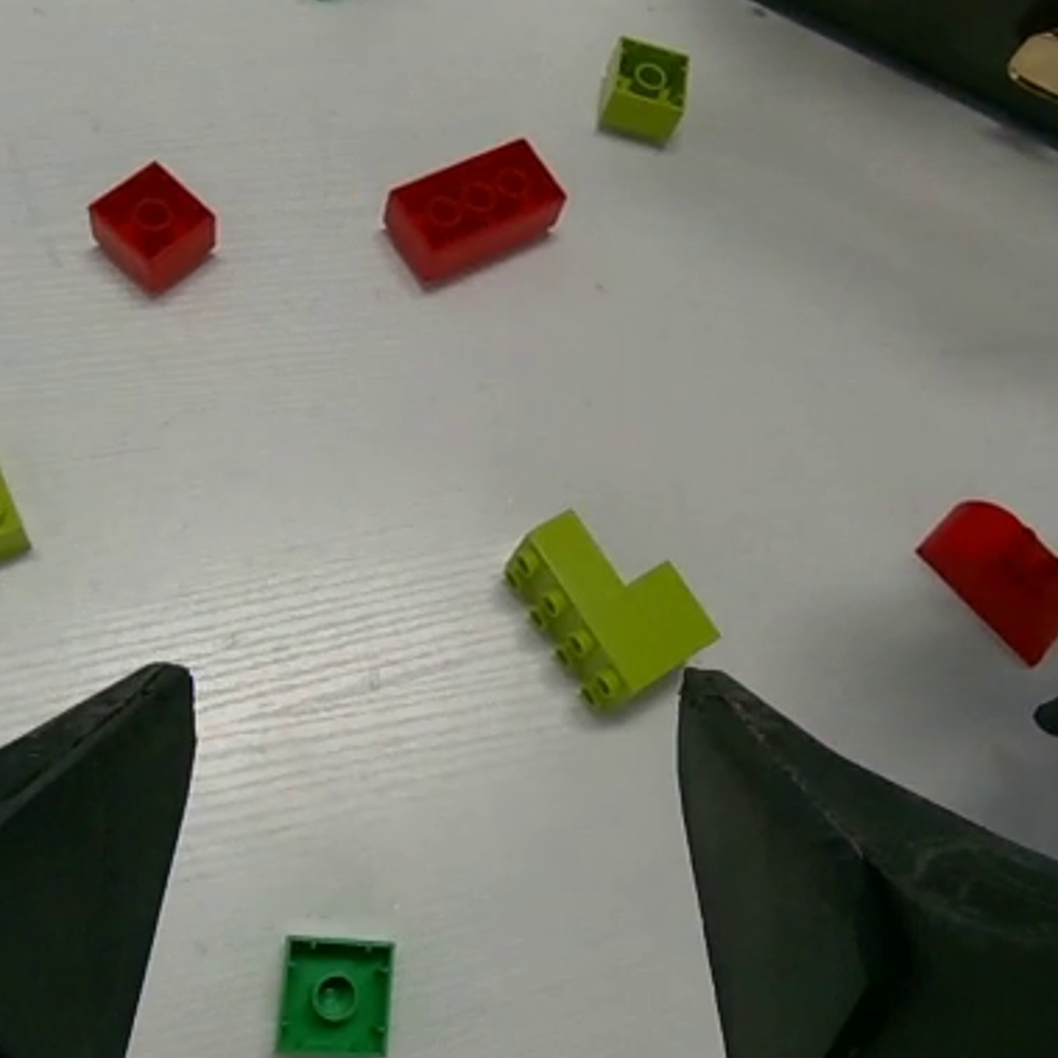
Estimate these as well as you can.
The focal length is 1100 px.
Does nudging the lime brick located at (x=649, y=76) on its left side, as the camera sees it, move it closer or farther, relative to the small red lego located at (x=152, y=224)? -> farther
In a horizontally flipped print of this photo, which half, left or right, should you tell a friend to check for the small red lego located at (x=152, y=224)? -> right
